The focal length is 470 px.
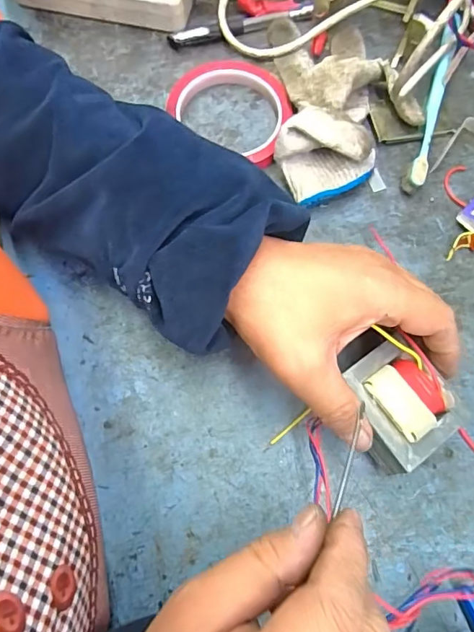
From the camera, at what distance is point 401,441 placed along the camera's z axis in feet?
0.849

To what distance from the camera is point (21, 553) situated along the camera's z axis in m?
0.189

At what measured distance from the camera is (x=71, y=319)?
0.338m

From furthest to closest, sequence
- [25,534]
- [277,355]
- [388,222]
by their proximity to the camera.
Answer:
[388,222], [277,355], [25,534]

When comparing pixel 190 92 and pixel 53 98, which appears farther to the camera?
pixel 190 92

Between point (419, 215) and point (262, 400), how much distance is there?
188 millimetres

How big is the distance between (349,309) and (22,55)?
0.240 m

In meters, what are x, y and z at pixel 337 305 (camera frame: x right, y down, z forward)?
(0.053, -0.005, 0.240)

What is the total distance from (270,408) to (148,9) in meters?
0.338

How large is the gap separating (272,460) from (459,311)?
174mm

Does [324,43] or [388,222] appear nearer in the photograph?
[388,222]

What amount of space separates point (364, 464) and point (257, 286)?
0.478ft

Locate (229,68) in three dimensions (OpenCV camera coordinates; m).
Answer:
(-0.006, -0.201, 0.389)

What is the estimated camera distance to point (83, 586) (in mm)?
210

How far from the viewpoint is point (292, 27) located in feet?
1.309

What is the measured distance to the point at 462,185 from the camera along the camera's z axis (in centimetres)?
36.3

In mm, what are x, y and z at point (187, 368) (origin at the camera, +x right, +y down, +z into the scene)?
(-34, 37, 325)

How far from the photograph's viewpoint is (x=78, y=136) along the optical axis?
280 millimetres

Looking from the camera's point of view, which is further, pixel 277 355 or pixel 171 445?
pixel 171 445

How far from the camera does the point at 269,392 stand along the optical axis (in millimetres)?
319

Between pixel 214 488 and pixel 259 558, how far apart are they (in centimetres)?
11.9

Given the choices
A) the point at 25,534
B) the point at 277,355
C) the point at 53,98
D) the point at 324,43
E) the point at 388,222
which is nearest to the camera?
the point at 25,534

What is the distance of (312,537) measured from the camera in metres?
0.186
